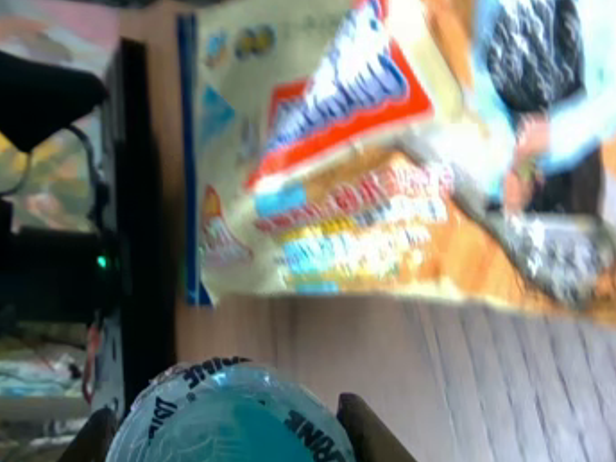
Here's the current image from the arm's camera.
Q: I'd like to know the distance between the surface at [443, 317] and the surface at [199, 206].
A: 104 millimeters.
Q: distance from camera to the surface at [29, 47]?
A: 898 millimeters.
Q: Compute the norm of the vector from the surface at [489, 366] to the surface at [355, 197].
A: 58 millimeters.
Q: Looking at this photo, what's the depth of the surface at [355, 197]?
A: 171 millimeters.
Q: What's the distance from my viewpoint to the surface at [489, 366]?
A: 165 millimeters.
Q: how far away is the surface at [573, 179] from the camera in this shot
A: 114 millimeters.
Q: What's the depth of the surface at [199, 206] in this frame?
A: 231 millimeters.
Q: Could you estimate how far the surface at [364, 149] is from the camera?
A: 161 millimeters.
